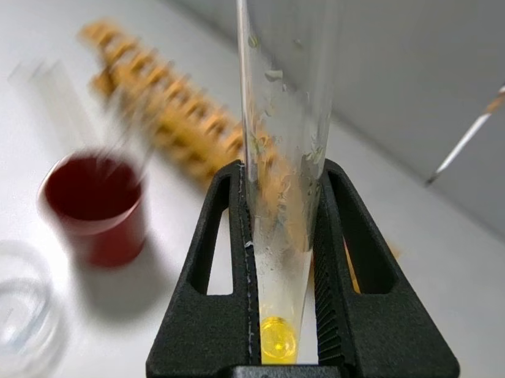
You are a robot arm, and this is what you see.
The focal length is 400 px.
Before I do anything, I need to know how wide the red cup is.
7.2 cm, roughly.
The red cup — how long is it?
10.9 cm end to end.
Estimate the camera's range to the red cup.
Depth: 35.8 cm.
